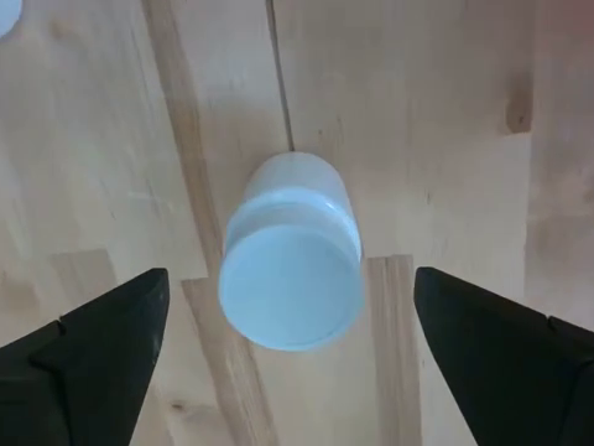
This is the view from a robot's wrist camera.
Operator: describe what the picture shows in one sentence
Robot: Two black gripper fingers are open on either side of a rounded white container on a light wooden surface, with part of another white object at the top left corner.
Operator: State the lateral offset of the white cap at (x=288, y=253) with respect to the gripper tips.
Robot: Laterally, the white cap at (x=288, y=253) lies away from the gripper tips by 0.5 cm left.
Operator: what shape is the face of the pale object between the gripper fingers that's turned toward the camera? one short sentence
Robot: It's round.
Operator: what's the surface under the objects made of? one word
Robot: Wood
